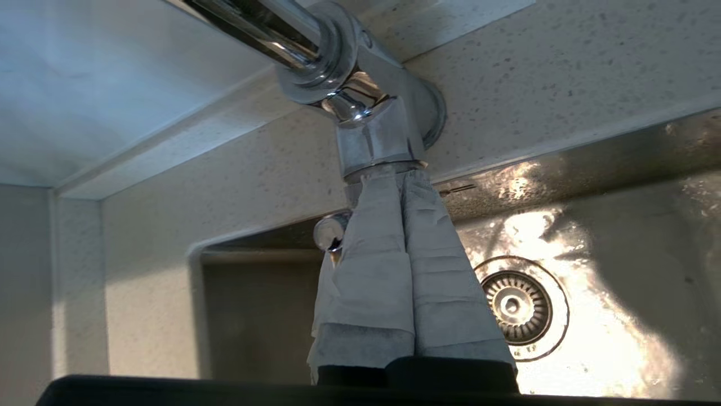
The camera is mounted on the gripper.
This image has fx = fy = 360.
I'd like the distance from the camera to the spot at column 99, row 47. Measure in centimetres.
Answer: Approximately 20.5 cm.
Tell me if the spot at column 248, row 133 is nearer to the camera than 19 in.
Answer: Yep.
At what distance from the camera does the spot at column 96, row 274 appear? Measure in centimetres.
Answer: Approximately 42.7 cm.
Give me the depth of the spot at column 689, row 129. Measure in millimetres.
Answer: Approximately 207 mm.
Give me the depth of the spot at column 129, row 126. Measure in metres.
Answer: Approximately 0.296 m.
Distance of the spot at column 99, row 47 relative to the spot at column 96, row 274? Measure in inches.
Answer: Approximately 13.0 in.
